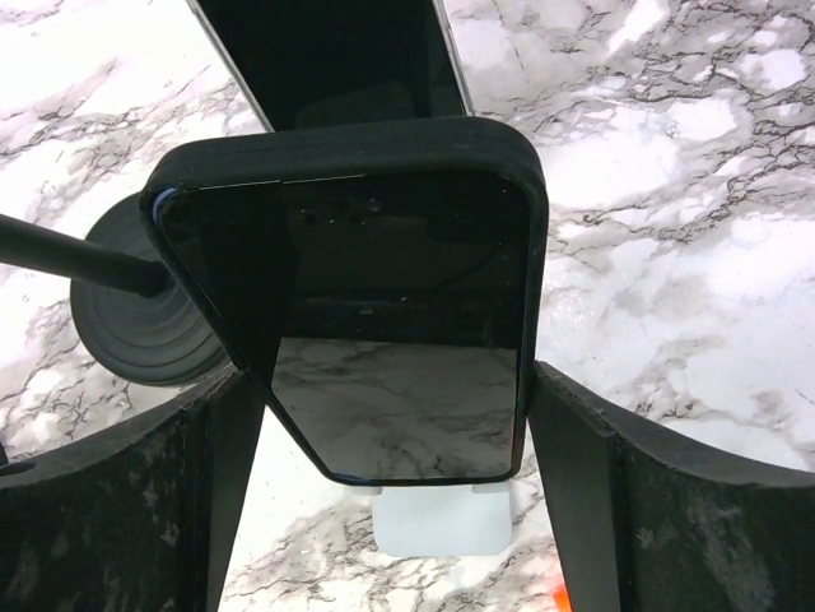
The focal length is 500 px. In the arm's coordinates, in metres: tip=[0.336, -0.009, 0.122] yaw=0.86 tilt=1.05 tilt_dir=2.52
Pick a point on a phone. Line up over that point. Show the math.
Phone: at (361, 262)
Spot straight below the gripper: (391, 375)
Error right in the picture ≈ 0.005 m (measured in the arm's xy plane; from this camera angle, the point appears left of the landing spot)
Error up in the picture ≈ 0.020 m
Picture right, in the arm's axes = (cos(yaw), sin(yaw)) = (cos(0.86), sin(0.86)) = (0.652, 0.758)
Picture up, in the arm's axes = (-sin(yaw), cos(yaw)) = (-0.758, 0.652)
Move = error right · picture right + error up · picture up = 0.005 · (0.652, 0.758) + 0.020 · (-0.758, 0.652) = (-0.012, 0.017) m
New position = tip + move = (0.336, -0.009) + (-0.012, 0.017) = (0.324, 0.008) m
Length of the move = √((-0.012)² + 0.017²) = 0.021 m
Lined up before moving (within 0.02 m)? 0.021 ≥ 0.02, so no
